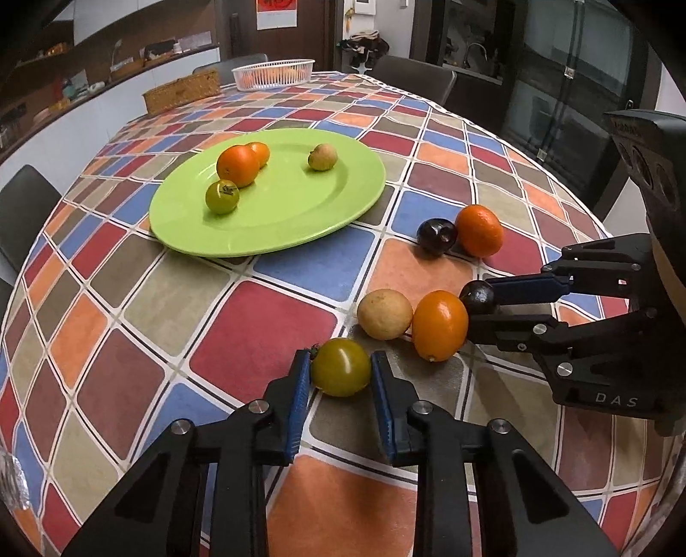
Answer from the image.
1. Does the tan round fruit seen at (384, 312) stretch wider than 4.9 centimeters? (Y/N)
N
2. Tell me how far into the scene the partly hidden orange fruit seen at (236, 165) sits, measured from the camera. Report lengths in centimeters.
around 19.6 centimeters
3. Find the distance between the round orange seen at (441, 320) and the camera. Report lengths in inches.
around 4.7 inches
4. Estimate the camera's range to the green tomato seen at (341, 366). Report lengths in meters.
around 0.111 meters
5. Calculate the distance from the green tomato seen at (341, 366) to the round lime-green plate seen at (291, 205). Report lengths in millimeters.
around 144 millimeters
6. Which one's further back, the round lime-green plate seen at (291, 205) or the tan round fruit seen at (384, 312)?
the round lime-green plate
